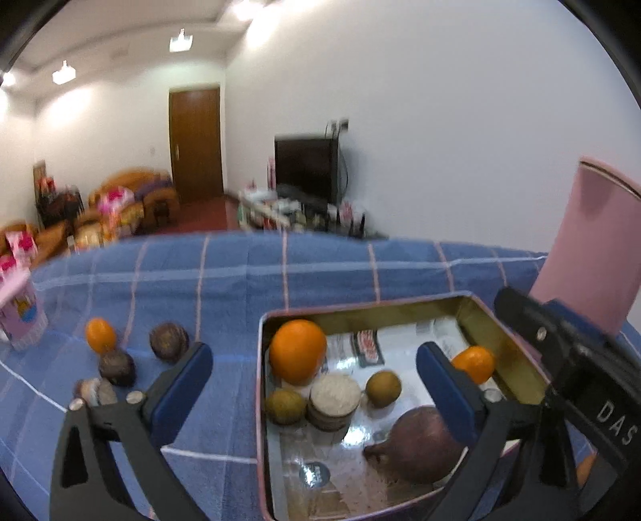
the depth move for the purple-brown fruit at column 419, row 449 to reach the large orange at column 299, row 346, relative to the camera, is farther
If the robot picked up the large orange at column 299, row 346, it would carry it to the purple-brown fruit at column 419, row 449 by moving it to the right in the frame.
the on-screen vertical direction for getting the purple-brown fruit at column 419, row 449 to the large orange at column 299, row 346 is up
